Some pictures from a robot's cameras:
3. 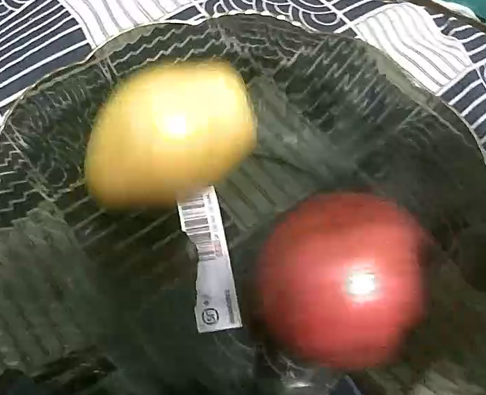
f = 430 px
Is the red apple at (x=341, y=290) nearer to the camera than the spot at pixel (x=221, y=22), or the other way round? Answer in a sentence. Of the red apple at (x=341, y=290) and the spot at pixel (x=221, y=22), the one nearer the lens is the red apple at (x=341, y=290).
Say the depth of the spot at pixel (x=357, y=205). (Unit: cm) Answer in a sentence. From the lens, the spot at pixel (x=357, y=205) is about 15.8cm away.
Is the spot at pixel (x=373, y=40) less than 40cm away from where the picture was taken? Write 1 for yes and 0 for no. 1
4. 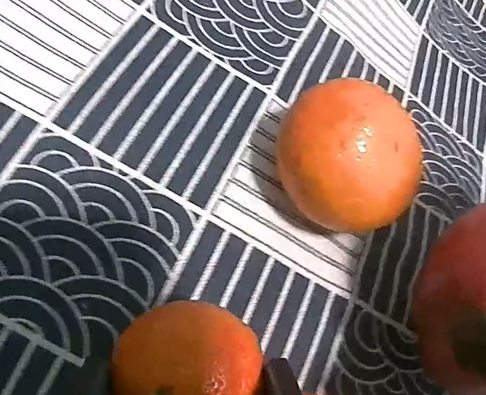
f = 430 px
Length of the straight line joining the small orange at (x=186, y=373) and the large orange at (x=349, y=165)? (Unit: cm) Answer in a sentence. The straight-line distance between the small orange at (x=186, y=373) and the large orange at (x=349, y=165) is 9.3cm.
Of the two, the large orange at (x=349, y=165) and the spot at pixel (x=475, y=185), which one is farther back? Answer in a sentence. From the camera's viewpoint, the farther of the large orange at (x=349, y=165) and the spot at pixel (x=475, y=185) is the spot at pixel (x=475, y=185).
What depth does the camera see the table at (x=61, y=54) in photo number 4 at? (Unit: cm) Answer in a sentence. The distance from the camera to the table at (x=61, y=54) in photo number 4 is 16.3cm.
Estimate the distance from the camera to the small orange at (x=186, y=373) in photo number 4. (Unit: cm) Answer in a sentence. The small orange at (x=186, y=373) in photo number 4 is at a depth of 9.7cm.
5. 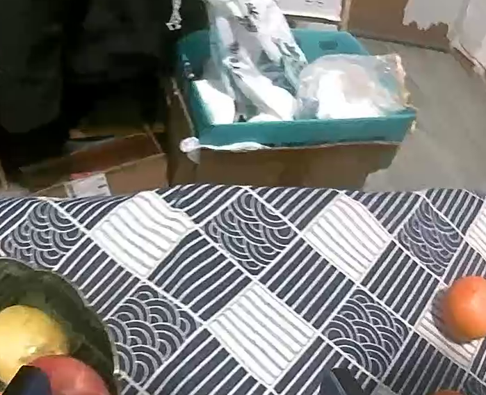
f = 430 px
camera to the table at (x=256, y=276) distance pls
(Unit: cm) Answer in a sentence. Seen from the camera, the table at (x=256, y=276) lies at a depth of 38.6cm.
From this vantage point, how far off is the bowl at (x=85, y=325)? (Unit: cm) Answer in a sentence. The distance from the camera to the bowl at (x=85, y=325) is 29.3cm.
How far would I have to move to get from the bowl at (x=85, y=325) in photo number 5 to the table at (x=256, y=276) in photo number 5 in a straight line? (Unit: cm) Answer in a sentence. In the real scene, the bowl at (x=85, y=325) in photo number 5 and the table at (x=256, y=276) in photo number 5 are separated by 16.1cm, point to point.
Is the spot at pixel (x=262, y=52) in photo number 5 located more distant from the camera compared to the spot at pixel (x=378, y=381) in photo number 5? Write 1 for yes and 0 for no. 1
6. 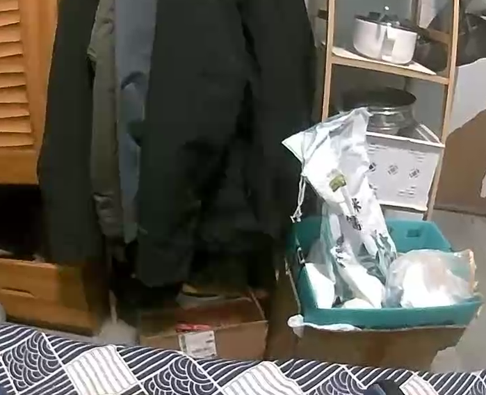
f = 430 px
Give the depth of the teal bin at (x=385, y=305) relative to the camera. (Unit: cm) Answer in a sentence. Along the camera's viewing axis, the teal bin at (x=385, y=305) is 72.9cm out.
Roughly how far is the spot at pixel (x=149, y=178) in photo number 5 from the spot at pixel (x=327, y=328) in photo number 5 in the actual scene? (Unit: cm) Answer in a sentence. The vector from the spot at pixel (x=149, y=178) in photo number 5 to the spot at pixel (x=327, y=328) in photo number 5 has a length of 51.7cm.
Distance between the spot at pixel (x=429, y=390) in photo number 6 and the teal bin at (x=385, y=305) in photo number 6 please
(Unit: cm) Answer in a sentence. The straight-line distance between the spot at pixel (x=429, y=390) in photo number 6 and the teal bin at (x=385, y=305) in photo number 6 is 24.9cm.
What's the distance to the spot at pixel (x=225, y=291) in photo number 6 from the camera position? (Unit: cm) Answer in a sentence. The camera depth at the spot at pixel (x=225, y=291) in photo number 6 is 98.9cm.
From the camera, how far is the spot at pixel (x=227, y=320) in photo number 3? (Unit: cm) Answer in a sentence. The distance from the camera to the spot at pixel (x=227, y=320) in photo number 3 is 18.9cm.
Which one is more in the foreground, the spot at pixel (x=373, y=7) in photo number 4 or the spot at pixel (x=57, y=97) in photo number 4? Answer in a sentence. Of the spot at pixel (x=373, y=7) in photo number 4 and the spot at pixel (x=57, y=97) in photo number 4, the shallower in depth is the spot at pixel (x=57, y=97) in photo number 4.
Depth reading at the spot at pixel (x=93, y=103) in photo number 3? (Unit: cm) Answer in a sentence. The camera is separated from the spot at pixel (x=93, y=103) in photo number 3 by 21.2cm.
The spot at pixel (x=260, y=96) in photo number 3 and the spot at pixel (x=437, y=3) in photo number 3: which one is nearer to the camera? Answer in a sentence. Looking at the spot at pixel (x=260, y=96) in photo number 3 and the spot at pixel (x=437, y=3) in photo number 3, what sits nearer the lens is the spot at pixel (x=260, y=96) in photo number 3.
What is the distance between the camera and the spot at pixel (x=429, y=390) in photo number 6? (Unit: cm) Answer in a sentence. In camera coordinates, the spot at pixel (x=429, y=390) in photo number 6 has a depth of 48.6cm.
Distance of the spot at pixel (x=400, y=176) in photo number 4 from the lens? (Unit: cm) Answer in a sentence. The camera depth at the spot at pixel (x=400, y=176) in photo number 4 is 15.8cm.
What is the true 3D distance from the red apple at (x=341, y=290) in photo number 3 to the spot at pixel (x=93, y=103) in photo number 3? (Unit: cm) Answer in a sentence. Taking depth into account, the red apple at (x=341, y=290) in photo number 3 and the spot at pixel (x=93, y=103) in photo number 3 are 15.6cm apart.
